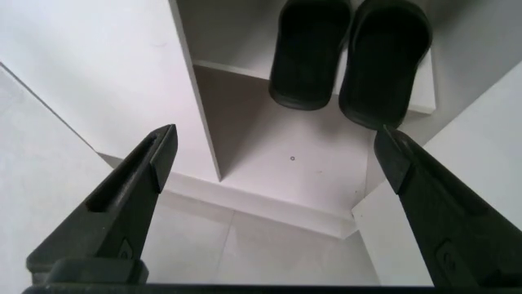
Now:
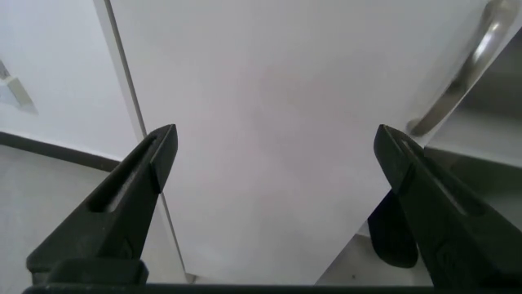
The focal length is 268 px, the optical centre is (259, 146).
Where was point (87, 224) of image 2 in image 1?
on the gripper
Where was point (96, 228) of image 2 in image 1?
on the gripper
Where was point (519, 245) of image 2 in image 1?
on the gripper
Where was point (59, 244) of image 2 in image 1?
on the gripper
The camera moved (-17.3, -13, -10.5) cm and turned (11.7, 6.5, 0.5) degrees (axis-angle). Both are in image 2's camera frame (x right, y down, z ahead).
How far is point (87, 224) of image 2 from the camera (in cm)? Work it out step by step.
Match in image 1: it moves with the camera, so can't triangulate
Estimated depth ≈ 6.9 cm
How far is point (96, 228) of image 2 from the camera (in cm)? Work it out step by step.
Match in image 1: it moves with the camera, so can't triangulate
Estimated depth ≈ 6.8 cm
